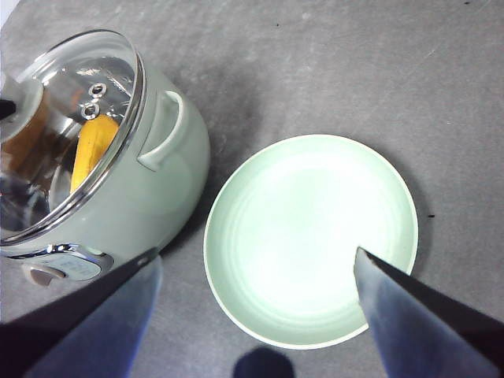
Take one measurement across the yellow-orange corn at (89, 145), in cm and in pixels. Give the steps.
True size ≈ 8.8 cm
Edge pixels: (70, 179), (107, 116)
Apparent size = sqrt((107 - 70)^2 + (179 - 116)^2) = 73 px
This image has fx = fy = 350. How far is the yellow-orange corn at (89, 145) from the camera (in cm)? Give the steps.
Depth = focal length * true size / apparent size = 350 * 8.8 / 73 = 42.2 cm
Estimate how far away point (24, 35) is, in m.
0.839
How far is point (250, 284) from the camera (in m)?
0.347
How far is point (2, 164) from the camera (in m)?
0.395
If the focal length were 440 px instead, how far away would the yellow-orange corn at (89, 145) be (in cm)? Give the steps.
Depth = focal length * true size / apparent size = 440 * 8.8 / 73 = 53.0 cm
